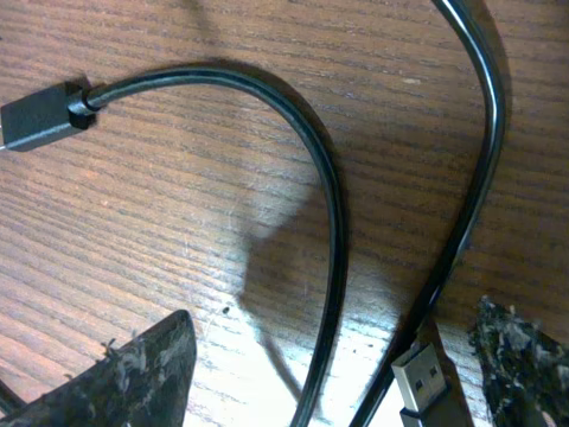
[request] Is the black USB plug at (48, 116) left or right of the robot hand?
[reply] left
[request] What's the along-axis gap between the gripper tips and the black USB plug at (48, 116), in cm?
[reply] ~4.2 centimeters
